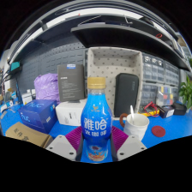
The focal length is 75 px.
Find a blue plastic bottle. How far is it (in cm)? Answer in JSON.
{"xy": [96, 124], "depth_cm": 9.8}
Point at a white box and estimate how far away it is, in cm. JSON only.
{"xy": [68, 112], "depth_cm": 31.2}
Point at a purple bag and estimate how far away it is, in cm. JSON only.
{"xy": [45, 87], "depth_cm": 36.8}
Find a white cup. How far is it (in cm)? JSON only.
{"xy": [135, 126], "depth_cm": 17.4}
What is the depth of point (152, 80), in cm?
38.0
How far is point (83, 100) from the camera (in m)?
0.394
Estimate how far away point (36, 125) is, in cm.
22.1
